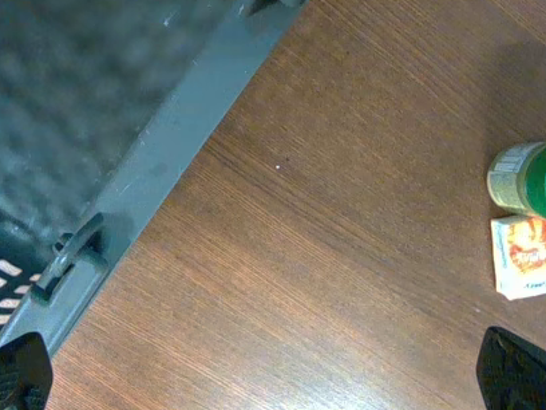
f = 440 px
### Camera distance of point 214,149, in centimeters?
40 cm

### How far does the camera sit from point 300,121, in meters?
0.40 m

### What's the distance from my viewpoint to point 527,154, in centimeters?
37 cm

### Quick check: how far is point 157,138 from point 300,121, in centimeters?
29 cm

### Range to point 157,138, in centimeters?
13 cm

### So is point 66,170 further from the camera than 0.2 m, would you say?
yes

